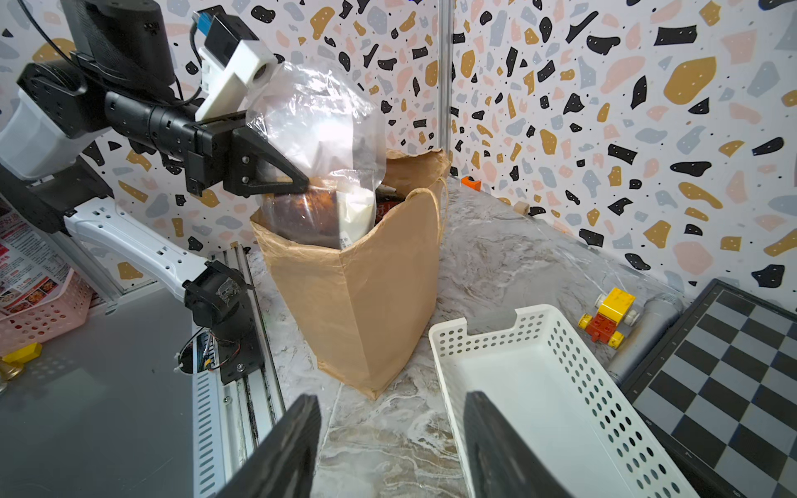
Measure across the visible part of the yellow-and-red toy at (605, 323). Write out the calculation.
True size ≈ 9.3 cm
Edge pixels: (594, 341), (626, 292)
Apparent size = √((626 - 594)² + (341 - 292)²) = 59 px
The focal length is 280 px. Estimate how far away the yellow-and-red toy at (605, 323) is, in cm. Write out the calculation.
Distance from the camera = focal length · true size / apparent size = 280 · 9.3 / 59 = 44.1 cm
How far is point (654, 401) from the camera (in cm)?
36.4
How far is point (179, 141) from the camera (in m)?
0.268
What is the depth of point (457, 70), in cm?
83.0
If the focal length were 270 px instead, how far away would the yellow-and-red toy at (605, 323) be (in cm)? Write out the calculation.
Distance from the camera = focal length · true size / apparent size = 270 · 9.3 / 59 = 42.6 cm
